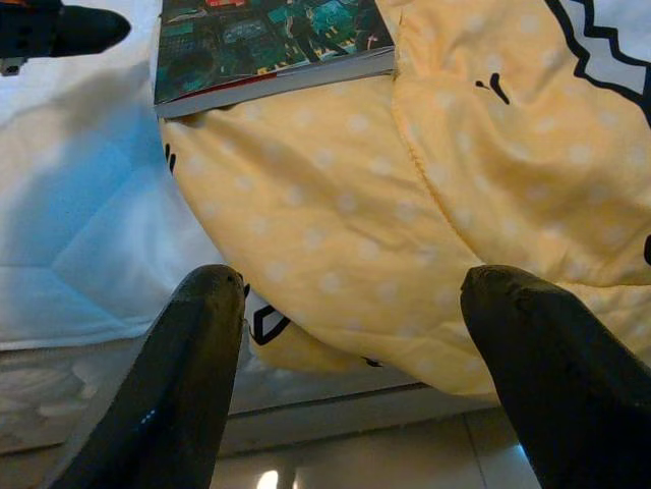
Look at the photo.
* **point (x=606, y=257) → point (x=445, y=95) length (centimetres):** 13
* **point (x=445, y=95) z distance from camera (centimetres):** 23
* **dist point (x=462, y=221) to point (x=193, y=238) (centimetres):** 16
* **point (x=586, y=229)/point (x=56, y=90) farther from lens:** point (x=56, y=90)
* **point (x=163, y=86) camera range (centimetres):** 25
* **shallower of point (x=462, y=221) and point (x=193, y=238):** point (x=462, y=221)
* **spatial distance point (x=163, y=86) to point (x=586, y=229) (centimetres):** 25
